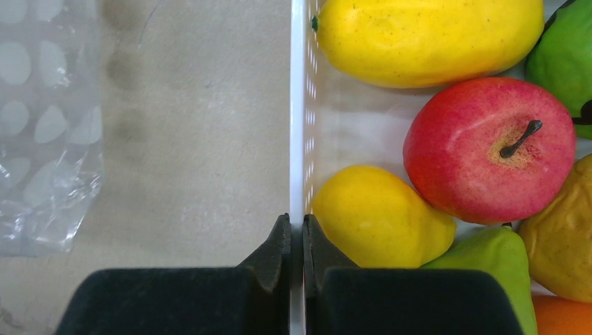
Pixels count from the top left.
<question>Estimate the camera's range to point <355, 182>. Measure in mm. Format: JSON</question>
<answer>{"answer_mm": 157}</answer>
<question>Estimate the camera's range to point <308, 35>. Measure in mm. Format: JSON</question>
<answer>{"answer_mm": 130}</answer>
<question>Estimate the camera's range to point <390, 162>. Measure in mm. Format: JSON</question>
<answer>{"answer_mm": 188}</answer>
<question>Estimate the camera's range to point <459, 38>. Measure in mm. Format: JSON</question>
<answer>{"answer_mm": 133}</answer>
<question>Estimate the camera's range to point <113, 272>. Measure in mm. Format: JSON</question>
<answer>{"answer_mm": 35}</answer>
